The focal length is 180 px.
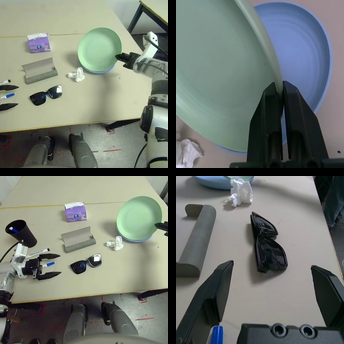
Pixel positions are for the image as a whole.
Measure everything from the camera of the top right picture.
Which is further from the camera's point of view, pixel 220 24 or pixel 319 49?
pixel 319 49

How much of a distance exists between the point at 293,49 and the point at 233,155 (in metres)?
0.153

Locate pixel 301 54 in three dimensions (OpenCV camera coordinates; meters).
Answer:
(0.051, -0.037, 0.216)

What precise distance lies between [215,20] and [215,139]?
0.122 m

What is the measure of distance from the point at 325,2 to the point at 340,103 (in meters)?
0.143

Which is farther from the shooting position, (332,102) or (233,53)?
(332,102)

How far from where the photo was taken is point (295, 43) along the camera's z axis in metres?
0.224

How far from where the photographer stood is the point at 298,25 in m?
0.227

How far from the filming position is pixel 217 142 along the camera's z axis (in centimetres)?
19.0

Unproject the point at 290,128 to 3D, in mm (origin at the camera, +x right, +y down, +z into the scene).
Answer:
(15, 21, 85)

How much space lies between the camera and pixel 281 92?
116mm

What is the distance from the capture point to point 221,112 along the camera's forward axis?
0.621 ft

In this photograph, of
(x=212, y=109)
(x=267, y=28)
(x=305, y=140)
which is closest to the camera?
(x=305, y=140)

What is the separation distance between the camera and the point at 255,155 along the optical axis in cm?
7.6

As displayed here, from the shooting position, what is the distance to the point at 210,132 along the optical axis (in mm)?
193

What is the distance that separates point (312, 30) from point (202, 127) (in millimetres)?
172

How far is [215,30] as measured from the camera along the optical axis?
0.141 metres
